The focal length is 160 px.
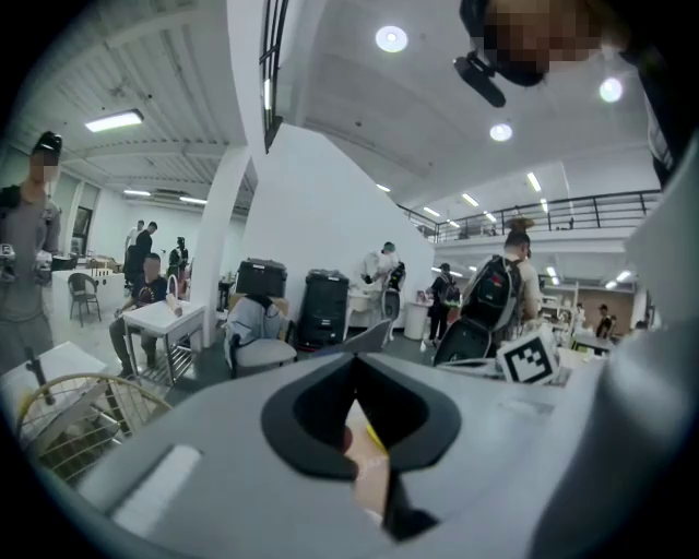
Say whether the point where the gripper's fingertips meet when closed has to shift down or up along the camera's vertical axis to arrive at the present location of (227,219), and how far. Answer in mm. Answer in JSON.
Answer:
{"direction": "up", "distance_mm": 610}

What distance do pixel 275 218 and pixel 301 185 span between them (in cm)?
72.3

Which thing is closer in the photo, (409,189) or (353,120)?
(353,120)

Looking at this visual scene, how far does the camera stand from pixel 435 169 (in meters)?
5.372

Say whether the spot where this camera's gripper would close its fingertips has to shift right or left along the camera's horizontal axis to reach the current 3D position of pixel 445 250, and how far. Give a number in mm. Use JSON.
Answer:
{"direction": "right", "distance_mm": 3265}

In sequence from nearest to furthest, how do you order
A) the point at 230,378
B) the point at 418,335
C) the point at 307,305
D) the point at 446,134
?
the point at 230,378, the point at 307,305, the point at 418,335, the point at 446,134

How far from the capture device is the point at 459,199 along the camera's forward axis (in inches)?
252.35

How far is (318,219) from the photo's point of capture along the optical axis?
2.620 meters

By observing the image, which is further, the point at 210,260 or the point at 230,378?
the point at 210,260

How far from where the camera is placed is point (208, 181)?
2.540 metres

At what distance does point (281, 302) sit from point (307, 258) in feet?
3.575

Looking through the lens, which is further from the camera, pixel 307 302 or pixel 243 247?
pixel 243 247

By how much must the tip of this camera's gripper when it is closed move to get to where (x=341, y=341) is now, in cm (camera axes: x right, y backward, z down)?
(-12.4, -196.6, 88.1)

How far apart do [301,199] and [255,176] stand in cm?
82.6

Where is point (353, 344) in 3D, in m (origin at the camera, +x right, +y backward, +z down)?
(0.019, -0.913, 0.431)

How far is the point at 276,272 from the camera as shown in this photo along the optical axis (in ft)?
5.905

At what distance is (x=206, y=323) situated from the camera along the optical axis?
53.49 inches

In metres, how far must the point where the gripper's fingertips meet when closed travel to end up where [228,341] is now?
1.099

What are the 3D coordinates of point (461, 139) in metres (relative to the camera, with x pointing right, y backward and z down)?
(3.431, -3.627, -4.075)

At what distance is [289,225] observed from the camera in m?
2.447

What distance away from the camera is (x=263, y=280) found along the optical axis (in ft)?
5.593

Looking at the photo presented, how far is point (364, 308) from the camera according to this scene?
2596mm

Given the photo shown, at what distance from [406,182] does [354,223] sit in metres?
5.585

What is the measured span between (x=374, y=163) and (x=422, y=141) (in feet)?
7.176

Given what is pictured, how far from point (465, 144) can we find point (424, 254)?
4122mm

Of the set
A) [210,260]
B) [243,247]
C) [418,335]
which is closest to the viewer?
[210,260]

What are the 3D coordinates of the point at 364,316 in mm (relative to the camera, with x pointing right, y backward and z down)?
(253, -2840, 799)
